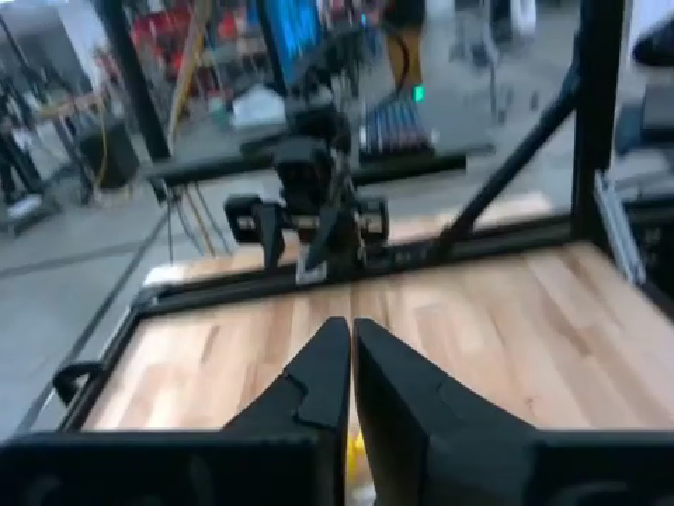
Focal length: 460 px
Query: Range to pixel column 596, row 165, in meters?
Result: 0.728 m.
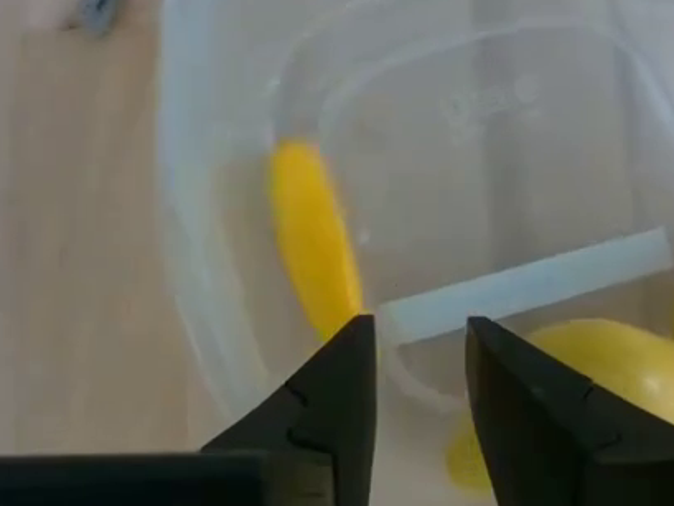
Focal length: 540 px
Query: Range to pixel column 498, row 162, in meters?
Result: 0.150 m.
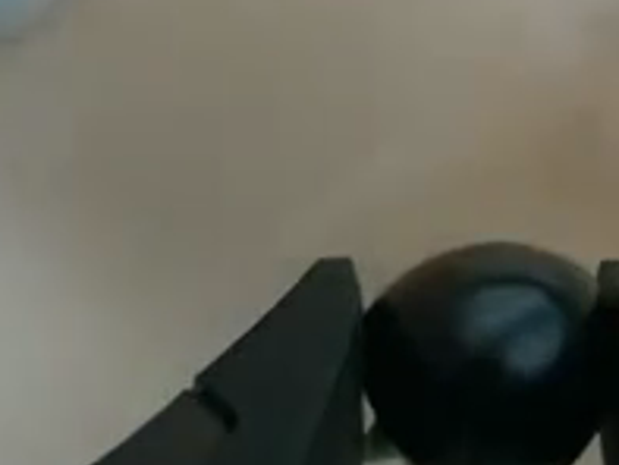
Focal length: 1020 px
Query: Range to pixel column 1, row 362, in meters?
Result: 0.159 m.
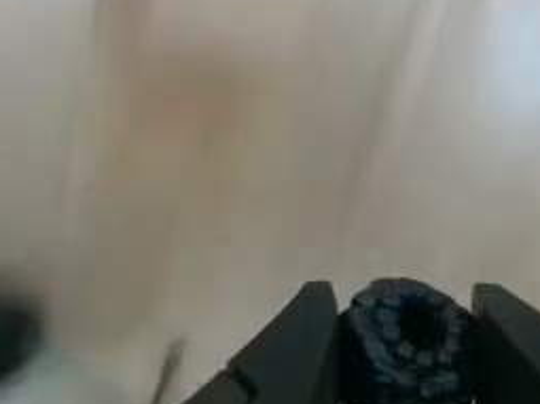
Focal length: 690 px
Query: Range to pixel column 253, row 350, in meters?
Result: 0.082 m.
